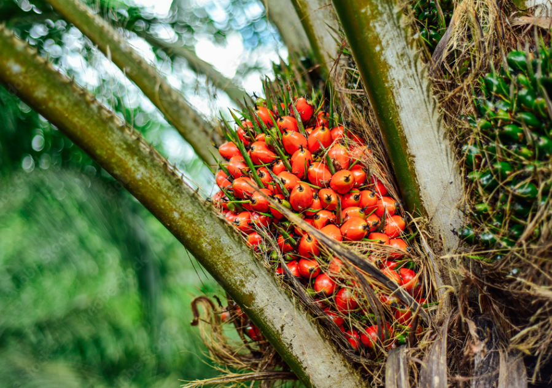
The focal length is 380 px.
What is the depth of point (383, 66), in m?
0.435
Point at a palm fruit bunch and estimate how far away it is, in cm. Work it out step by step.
Position in the image: (322, 200)
Endpoints: (247, 109), (403, 342)
Span in pixels = sqrt((403 - 247)**2 + (342 - 109)**2) = 280 px
Actual span ~ 36.0 cm
Depth = focal length * actual span / span in pixels = 380 * 36.0 / 280 = 48.9 cm
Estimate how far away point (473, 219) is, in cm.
42.5
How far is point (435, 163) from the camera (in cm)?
45.2
